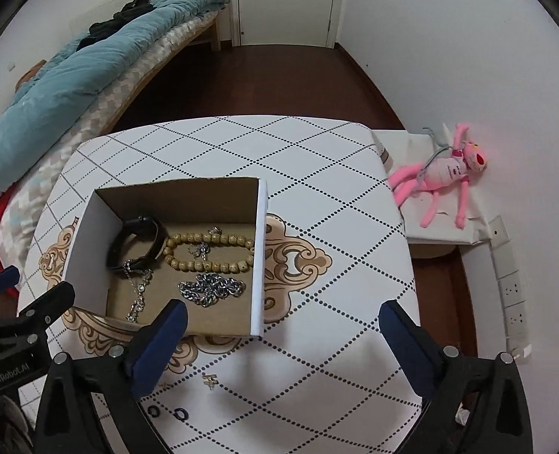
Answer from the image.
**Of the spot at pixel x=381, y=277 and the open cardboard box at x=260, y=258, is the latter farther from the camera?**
no

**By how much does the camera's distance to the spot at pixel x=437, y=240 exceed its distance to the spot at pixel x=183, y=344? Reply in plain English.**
Around 0.337 meters deeper.

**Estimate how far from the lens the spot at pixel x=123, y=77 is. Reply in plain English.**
0.466 meters, roughly.

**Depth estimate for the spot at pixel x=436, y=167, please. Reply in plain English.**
Roughly 0.561 meters from the viewpoint.

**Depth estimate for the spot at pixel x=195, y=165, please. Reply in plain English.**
I'd estimate 0.279 meters.

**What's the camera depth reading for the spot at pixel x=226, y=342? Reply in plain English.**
Estimated at 0.183 meters.

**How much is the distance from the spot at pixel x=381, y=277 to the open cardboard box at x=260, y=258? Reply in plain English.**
Around 0.138 meters.

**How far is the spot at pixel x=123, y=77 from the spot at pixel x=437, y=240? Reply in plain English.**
Somewhere around 1.024 meters.

